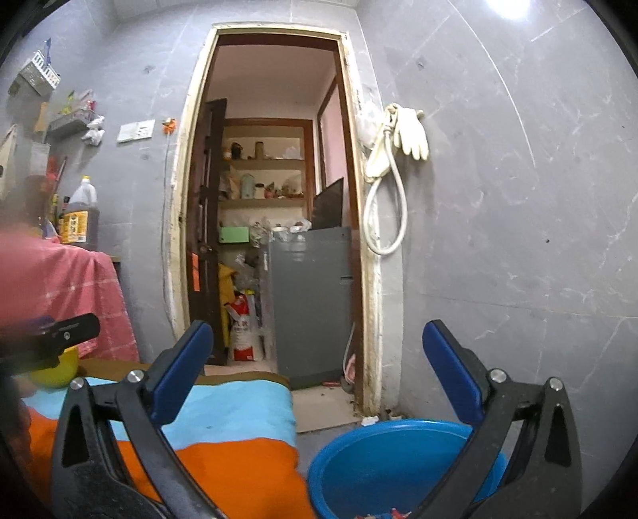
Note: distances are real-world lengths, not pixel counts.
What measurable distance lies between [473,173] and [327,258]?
2.735ft

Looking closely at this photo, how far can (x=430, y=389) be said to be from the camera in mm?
683

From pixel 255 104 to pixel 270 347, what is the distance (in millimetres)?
2057

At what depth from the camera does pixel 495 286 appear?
471mm

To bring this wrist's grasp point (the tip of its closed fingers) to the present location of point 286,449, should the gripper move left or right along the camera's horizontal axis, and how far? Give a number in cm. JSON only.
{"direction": "left", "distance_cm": 2.6}

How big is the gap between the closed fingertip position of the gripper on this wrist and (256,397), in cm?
20.6

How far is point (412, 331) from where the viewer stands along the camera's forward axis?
824 mm

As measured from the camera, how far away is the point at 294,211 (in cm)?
218.7

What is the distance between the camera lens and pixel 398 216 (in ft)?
2.948

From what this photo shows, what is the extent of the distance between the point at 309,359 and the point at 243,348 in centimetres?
61.9

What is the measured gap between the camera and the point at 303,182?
217.8 cm

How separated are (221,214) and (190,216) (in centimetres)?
120.8

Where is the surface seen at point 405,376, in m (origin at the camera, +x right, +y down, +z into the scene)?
(0.366, 0.491, 0.844)

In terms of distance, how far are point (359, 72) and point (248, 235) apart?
140.7cm

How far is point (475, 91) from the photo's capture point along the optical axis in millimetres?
435

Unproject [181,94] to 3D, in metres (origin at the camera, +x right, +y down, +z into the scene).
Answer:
(-0.551, -0.659, 0.744)

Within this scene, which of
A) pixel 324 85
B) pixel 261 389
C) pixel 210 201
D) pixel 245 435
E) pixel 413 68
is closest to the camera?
pixel 245 435

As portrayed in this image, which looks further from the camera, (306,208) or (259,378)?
(306,208)

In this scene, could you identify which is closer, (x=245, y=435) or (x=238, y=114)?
(x=245, y=435)

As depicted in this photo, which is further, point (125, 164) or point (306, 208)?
point (306, 208)

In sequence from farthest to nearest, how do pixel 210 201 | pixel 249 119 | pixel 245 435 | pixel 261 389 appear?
pixel 249 119 → pixel 210 201 → pixel 261 389 → pixel 245 435

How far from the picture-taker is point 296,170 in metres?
2.210

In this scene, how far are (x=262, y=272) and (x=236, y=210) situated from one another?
0.883 m

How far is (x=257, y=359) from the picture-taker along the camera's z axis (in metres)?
1.589

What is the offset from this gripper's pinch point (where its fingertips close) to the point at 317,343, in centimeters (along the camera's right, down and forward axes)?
(1.4, 41.9, 106.8)

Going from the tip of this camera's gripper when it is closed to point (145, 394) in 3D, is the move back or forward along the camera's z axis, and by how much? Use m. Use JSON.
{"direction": "back", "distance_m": 0.070}

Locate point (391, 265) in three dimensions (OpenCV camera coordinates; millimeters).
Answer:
(291, 44, 893)
